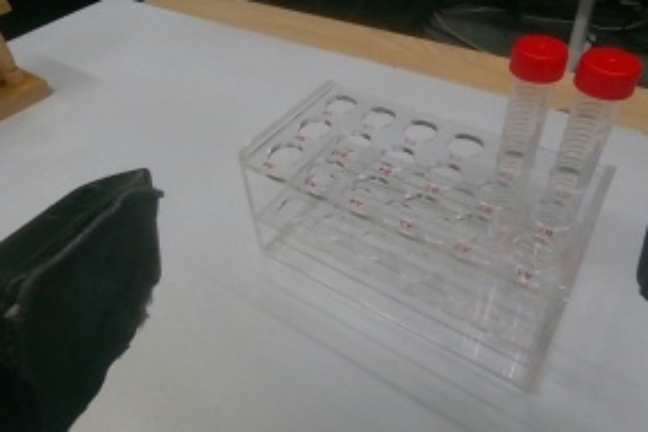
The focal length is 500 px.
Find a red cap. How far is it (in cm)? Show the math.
Pixel: (610, 67)
Opposite edges: (578, 64), (634, 82)
Size in the image = √((634 − 578)² + (82 − 64)²) = 59 px
True size ≈ 2.0 cm
Distance from the camera = focal length × true size ÷ size in the image = 500 × 2.0 ÷ 59 = 16.9 cm
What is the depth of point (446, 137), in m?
0.24
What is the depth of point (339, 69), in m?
0.44
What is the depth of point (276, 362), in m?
0.23
